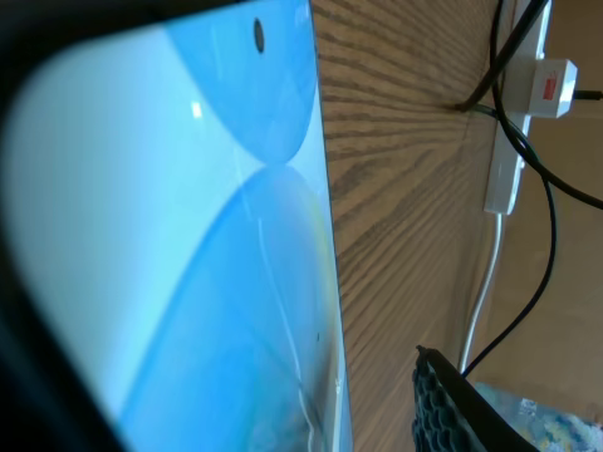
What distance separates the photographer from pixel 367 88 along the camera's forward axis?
0.381 ft

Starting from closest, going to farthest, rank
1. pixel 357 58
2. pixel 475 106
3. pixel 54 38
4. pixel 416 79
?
pixel 54 38, pixel 357 58, pixel 416 79, pixel 475 106

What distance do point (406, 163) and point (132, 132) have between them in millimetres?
123

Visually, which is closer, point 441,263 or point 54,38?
point 54,38

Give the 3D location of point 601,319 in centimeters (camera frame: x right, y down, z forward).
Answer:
(57.5, 18.0, 73.2)

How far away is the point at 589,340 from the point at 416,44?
0.852m

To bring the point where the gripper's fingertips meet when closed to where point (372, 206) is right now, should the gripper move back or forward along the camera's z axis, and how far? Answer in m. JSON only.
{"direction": "forward", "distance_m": 0.041}

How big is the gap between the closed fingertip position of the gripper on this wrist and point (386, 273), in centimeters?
7.5

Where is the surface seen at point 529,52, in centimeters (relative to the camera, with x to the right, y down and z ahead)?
(20.0, -15.3, 34.0)

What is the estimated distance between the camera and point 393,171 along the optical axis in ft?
0.486

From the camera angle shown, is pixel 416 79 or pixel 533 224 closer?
pixel 416 79

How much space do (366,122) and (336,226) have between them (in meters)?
0.033

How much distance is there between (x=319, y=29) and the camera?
90 mm

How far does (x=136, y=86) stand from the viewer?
53 mm

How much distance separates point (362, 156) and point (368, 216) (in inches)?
0.90

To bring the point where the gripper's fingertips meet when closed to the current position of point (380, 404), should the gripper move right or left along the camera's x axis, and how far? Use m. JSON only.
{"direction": "right", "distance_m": 0.030}

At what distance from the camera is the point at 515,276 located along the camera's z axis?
31.52 inches

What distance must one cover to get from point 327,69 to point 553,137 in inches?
31.00

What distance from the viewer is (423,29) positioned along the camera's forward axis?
0.147m

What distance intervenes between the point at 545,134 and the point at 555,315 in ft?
1.178

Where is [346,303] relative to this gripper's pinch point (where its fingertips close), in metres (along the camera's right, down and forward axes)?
(0.008, -0.009, 0.037)

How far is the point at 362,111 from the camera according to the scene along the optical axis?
11.6cm

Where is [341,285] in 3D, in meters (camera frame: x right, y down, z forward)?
(0.012, 0.018, 0.126)

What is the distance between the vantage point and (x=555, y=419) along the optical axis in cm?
81.1

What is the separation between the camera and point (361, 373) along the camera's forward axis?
0.518 feet

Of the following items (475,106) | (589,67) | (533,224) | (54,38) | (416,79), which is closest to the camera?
(54,38)

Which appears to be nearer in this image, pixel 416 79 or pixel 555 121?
pixel 416 79
